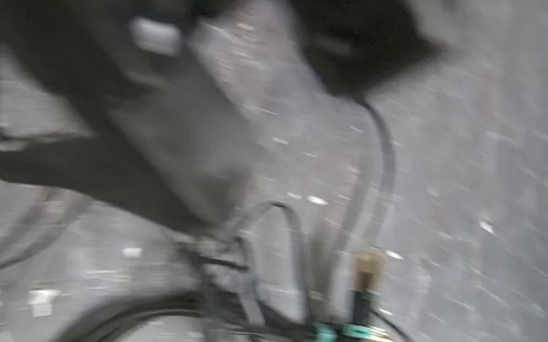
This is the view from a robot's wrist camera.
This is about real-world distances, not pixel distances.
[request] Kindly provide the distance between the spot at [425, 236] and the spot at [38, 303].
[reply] Roughly 9 inches.
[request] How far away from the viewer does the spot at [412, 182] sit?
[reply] The depth is 12 inches.
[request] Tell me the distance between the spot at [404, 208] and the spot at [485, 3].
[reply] The distance is about 7 inches.
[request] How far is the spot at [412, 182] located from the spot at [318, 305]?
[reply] 4 inches or so.
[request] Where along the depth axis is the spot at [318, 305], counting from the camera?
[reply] Its depth is about 10 inches.
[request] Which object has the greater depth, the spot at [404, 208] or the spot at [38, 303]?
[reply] the spot at [404, 208]
